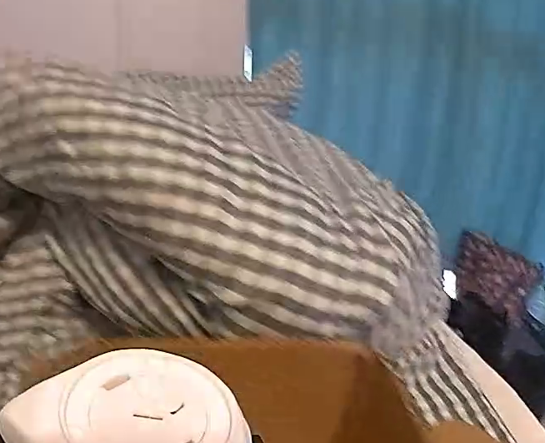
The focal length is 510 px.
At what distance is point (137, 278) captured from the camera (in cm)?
42.2

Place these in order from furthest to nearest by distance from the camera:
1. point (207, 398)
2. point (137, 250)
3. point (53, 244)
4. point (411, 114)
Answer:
point (411, 114) → point (53, 244) → point (137, 250) → point (207, 398)

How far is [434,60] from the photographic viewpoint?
1.61m

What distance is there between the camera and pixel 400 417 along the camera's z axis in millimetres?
317

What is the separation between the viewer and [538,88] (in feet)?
5.78

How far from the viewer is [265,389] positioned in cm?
37.0

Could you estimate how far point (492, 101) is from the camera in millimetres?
1735

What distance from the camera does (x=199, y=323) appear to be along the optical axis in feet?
1.31

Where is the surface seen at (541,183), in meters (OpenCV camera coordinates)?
(1.136, -0.197, 1.943)

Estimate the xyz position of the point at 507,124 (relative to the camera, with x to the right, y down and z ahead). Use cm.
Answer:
(90.5, -38.6, 179.3)

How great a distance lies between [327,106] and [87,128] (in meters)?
1.25

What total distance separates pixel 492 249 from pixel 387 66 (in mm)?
822

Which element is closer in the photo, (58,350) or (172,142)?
(172,142)

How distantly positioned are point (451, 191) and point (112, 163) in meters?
1.67

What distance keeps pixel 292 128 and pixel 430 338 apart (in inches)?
11.28

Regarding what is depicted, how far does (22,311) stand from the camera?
491 mm

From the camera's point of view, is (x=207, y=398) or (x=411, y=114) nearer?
(x=207, y=398)

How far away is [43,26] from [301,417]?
1.19m

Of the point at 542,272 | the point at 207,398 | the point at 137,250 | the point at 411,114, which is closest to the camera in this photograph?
the point at 207,398

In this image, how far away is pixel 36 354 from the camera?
0.49 metres

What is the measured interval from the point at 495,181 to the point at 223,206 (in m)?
1.77

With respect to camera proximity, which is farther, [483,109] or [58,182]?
[483,109]

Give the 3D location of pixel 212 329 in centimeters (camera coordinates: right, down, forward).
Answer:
(-4.6, 8.4, 39.5)
